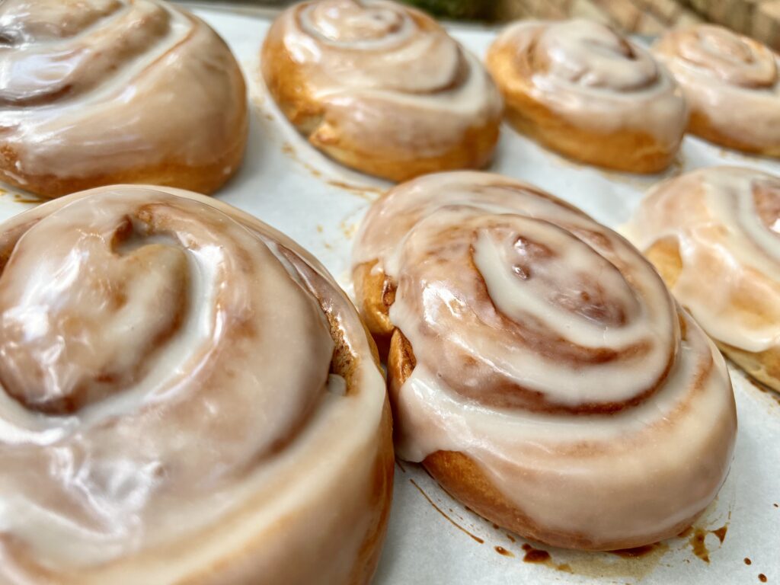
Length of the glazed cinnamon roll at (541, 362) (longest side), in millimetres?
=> 114
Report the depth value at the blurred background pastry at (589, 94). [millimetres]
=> 400
